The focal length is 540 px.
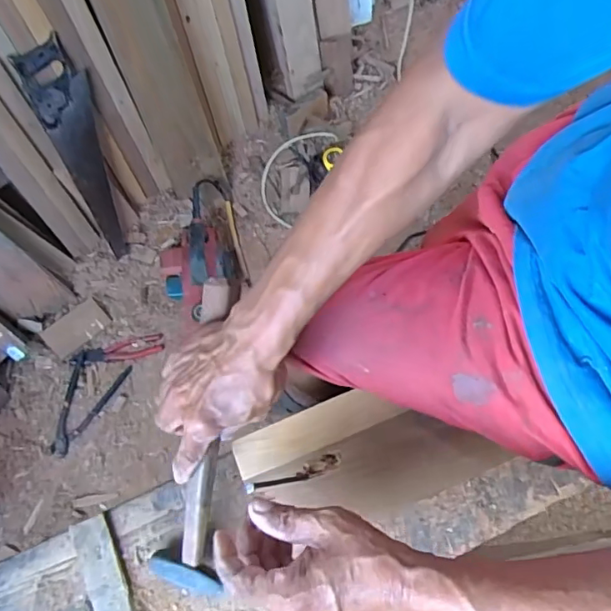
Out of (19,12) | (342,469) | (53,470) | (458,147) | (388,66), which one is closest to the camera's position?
(458,147)

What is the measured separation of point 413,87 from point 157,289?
38.43 inches

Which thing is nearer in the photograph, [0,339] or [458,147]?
[458,147]

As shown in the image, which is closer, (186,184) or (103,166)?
(103,166)

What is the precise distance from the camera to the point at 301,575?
1.198 ft

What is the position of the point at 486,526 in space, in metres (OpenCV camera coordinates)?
(0.179, 0.218, 0.533)

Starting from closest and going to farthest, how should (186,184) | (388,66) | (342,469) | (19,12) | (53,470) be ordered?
(342,469), (19,12), (53,470), (186,184), (388,66)

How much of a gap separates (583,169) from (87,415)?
1.011 m

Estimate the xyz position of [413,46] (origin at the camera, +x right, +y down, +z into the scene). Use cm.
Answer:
(29.9, -72.2, 149.4)

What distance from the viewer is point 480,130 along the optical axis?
13.58 inches

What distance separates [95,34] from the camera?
3.103ft

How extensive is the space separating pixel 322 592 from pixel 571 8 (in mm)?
366

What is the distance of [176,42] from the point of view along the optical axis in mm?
1053

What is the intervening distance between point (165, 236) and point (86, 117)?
1.062ft

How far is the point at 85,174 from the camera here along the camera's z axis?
1090 millimetres

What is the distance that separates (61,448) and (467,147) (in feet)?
3.321

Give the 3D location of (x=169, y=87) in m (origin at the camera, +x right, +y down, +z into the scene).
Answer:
(-0.274, -0.440, 1.083)

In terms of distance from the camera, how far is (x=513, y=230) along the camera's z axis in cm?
47.4

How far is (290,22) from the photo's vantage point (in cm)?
126.4

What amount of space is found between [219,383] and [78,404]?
0.806 m

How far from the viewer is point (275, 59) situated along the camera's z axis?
1340 millimetres

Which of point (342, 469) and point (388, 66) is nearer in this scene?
point (342, 469)

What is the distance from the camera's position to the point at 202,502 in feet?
1.600
